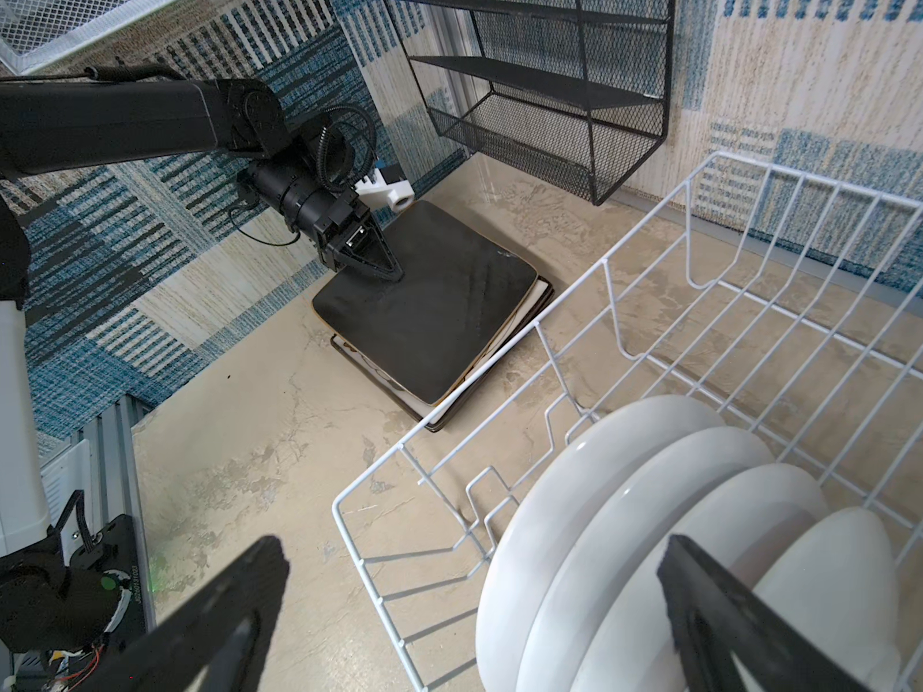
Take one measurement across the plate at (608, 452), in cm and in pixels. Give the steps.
Real size ≈ 14.7 cm
Edges: (476, 648), (675, 395)
Apparent size = sqrt((675 - 476)^2 + (648 - 395)^2) = 322 px
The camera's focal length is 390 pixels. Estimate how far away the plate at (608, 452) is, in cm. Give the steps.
Depth = focal length * real size / apparent size = 390 * 14.7 / 322 = 17.8 cm
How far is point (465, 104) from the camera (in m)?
0.684
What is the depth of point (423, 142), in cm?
72.4
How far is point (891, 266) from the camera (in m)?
0.374
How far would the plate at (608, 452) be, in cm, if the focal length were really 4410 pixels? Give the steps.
Depth = focal length * real size / apparent size = 4410 * 14.7 / 322 = 201.3 cm
